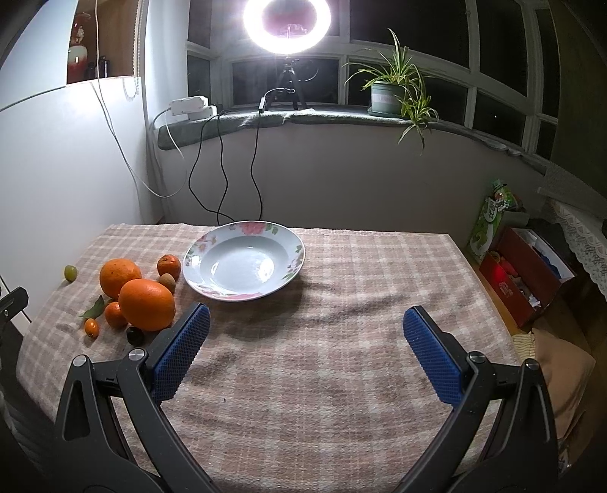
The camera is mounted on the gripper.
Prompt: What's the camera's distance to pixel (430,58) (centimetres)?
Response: roughly 94.0 centimetres

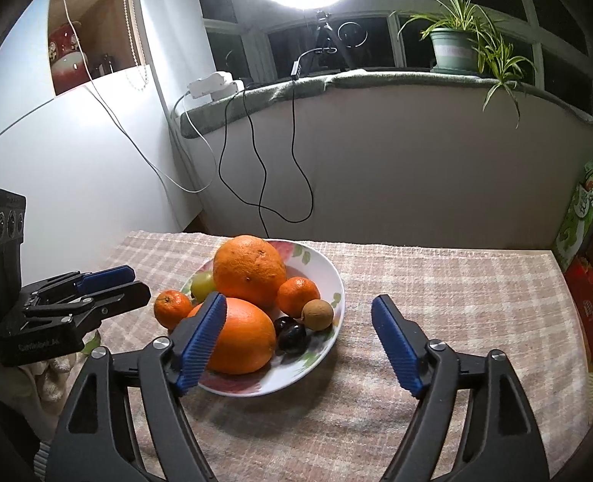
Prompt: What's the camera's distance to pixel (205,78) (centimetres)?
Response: roughly 46.3 centimetres

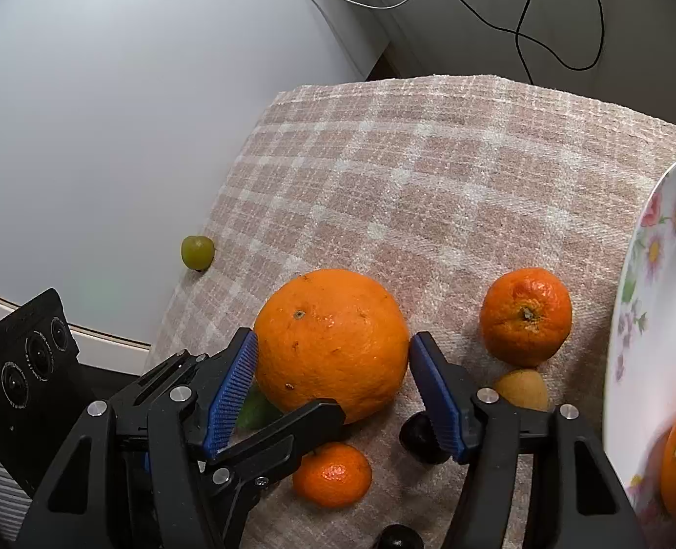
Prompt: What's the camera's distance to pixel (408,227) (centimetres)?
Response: roughly 16.3 centimetres

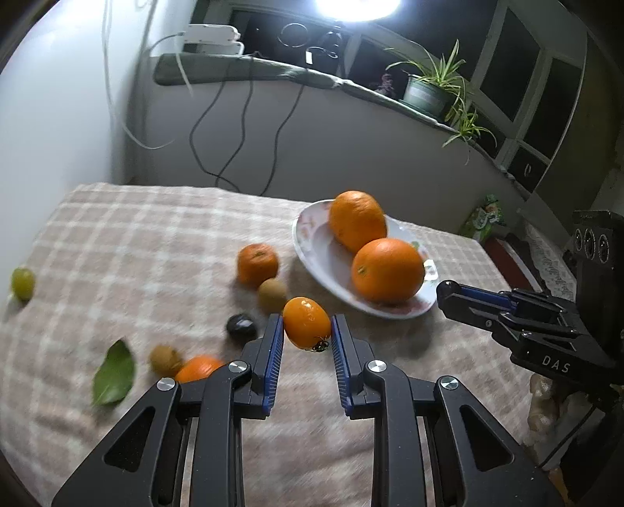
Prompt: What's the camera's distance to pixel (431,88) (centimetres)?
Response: roughly 49.9 centimetres

